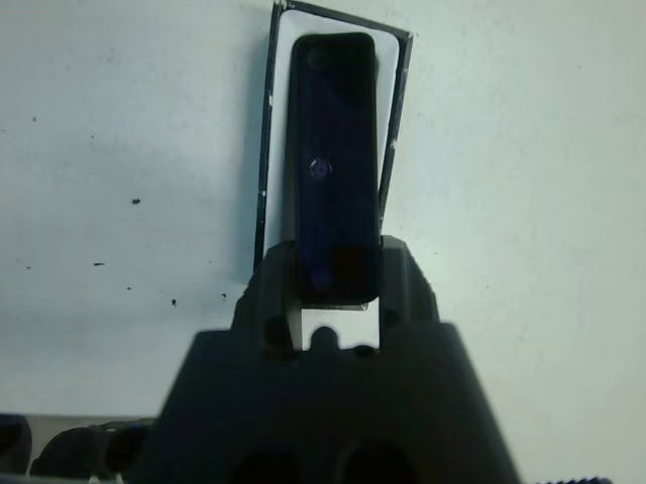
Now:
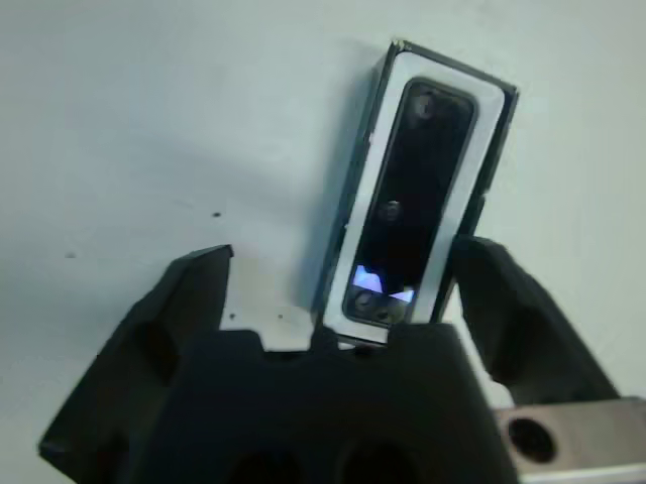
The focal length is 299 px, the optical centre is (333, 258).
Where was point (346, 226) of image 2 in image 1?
[265, 193]
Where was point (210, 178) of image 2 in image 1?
[120, 164]
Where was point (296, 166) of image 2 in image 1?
[208, 141]
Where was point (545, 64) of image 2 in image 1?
[442, 9]
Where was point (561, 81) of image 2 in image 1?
[461, 24]
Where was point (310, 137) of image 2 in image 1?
[217, 109]
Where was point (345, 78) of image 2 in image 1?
[242, 43]
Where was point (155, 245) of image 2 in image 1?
[77, 241]
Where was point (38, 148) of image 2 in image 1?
out of view
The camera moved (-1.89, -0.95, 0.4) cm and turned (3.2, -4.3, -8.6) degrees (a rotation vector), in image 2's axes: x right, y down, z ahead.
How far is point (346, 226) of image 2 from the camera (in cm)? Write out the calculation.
Match in image 1: (265, 193)
Lens distortion: small
With the camera's turn undone = (265, 193) rotated by (-3.2, 4.3, 8.6) degrees = (298, 203)
Shift in x = 298 − 346 = -48 px
Pixels from centre = 298 − 333 = -35 px
Depth = (focal length × move right − pixels from centre × move ahead) ÷ shift = (299 × (-1.89) − (-35) × 0.4) ÷ (-48) = (-565.11 − (-14)) ÷ (-48) = -551.11 ÷ (-48) = 11.5 cm
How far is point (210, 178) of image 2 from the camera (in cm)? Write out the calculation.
Match in image 1: (120, 164)
Lens distortion: small
With the camera's turn undone = (120, 164) rotated by (-3.2, 4.3, 8.6) degrees = (169, 159)
Shift in x = 169 − 210 = -41 px
Pixels from centre = 169 − 333 = -164 px
Depth = (focal length × move right − pixels from centre × move ahead) ÷ shift = (299 × (-1.89) − (-164) × 0.4) ÷ (-41) = (-565.11 − (-65.6)) ÷ (-41) = -499.51 ÷ (-41) = 12.2 cm
